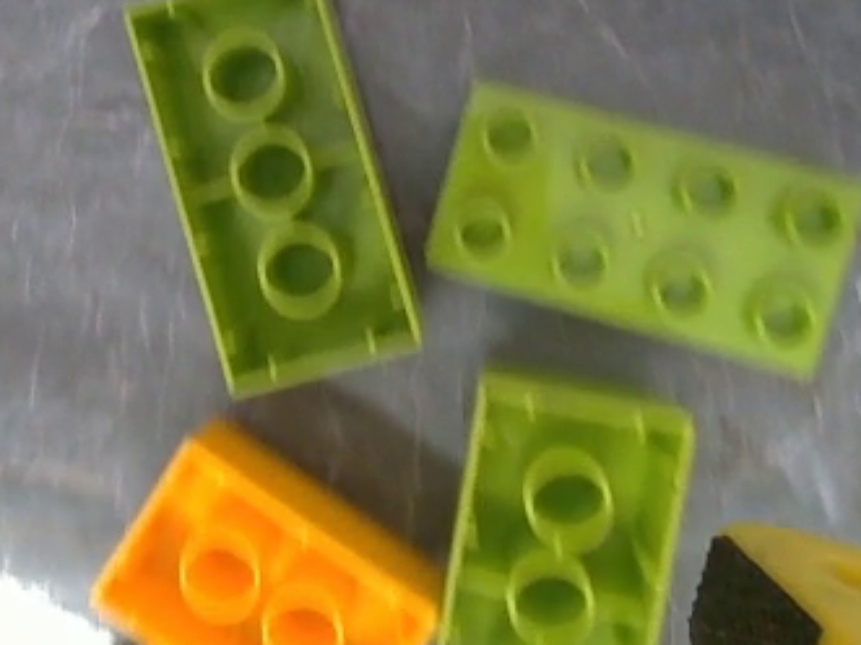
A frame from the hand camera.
**Question:** Distance between end-effector fingertips and the small lime green plastic brick located at (563, 560), in metres? Round it.
**Answer:** My estimate: 0.08 m.

**Question:** Does the extended centerline of the gripper come within 0.04 m of the orange brick located at (256, 578)? True or false?
**Answer:** false

**Question:** What's the z-distance of the orange brick located at (256, 578) from the camera, in metres? Round it.
**Answer:** 0.16 m or so.

